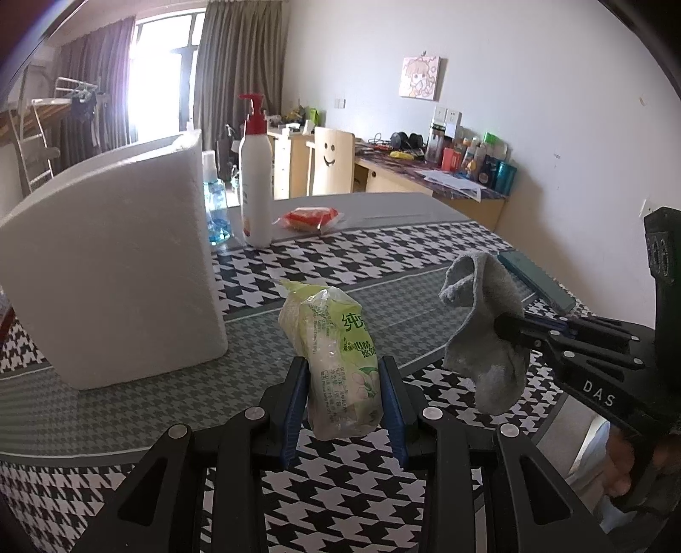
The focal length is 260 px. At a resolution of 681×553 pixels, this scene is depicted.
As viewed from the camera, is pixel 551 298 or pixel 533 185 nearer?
pixel 551 298

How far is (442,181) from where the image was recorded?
0.822 metres

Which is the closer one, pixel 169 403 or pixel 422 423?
pixel 422 423

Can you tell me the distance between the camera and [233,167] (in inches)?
102.24

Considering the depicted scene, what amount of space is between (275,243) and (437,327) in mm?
234

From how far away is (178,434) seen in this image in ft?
0.199

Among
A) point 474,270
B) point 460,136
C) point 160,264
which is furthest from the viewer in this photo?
point 460,136

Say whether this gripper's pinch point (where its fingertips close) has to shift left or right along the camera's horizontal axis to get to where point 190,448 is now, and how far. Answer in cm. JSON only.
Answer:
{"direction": "left", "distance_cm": 4.5}

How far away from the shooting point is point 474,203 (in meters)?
0.796

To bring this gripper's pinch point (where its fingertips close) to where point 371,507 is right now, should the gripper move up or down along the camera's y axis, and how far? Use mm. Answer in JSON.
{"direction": "down", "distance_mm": 95}

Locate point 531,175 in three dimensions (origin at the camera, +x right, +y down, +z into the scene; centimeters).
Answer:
(83.3, -53.6, 83.8)

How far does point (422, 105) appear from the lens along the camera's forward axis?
3.898 ft

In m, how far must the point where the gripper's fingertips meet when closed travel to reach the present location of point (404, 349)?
0.114

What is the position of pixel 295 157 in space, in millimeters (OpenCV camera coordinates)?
(-323, -950, 1593)

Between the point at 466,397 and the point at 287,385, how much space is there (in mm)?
168

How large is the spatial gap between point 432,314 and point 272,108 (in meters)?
3.779

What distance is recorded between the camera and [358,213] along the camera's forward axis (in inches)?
18.10

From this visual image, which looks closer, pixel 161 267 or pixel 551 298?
pixel 161 267

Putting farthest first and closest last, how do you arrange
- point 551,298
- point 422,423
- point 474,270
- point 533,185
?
point 533,185 → point 551,298 → point 474,270 → point 422,423

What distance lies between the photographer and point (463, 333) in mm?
174

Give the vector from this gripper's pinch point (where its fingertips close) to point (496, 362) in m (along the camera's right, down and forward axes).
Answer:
(0.109, 0.012, 0.028)

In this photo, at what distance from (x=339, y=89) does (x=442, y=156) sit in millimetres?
1420

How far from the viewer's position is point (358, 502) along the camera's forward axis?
125 millimetres

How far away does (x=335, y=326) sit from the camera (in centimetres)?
11.9

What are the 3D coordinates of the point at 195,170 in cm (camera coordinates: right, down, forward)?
(-7.5, -6.5, 10.8)

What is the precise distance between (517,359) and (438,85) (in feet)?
5.119

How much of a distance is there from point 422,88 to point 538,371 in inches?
62.77
